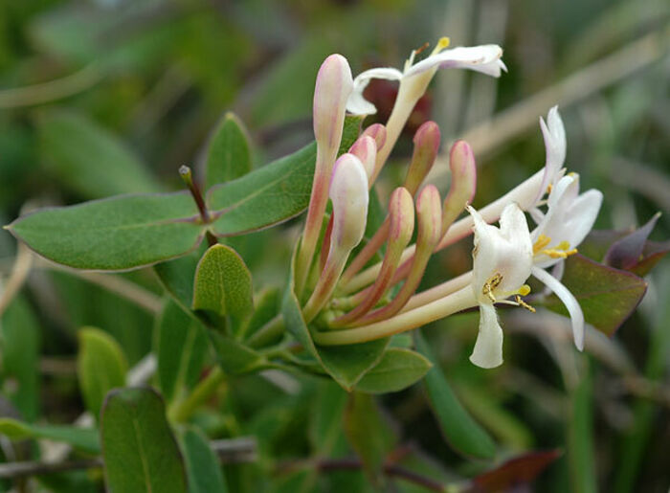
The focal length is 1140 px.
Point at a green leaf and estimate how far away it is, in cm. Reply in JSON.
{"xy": [114, 231], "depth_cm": 17.5}
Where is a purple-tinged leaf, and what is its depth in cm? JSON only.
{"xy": [599, 292], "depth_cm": 17.6}
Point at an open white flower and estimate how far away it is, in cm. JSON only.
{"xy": [564, 240], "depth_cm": 17.0}
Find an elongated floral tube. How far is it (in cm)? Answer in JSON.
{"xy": [326, 150], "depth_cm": 16.4}
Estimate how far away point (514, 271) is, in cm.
15.4
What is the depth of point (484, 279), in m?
0.154
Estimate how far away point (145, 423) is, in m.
0.180
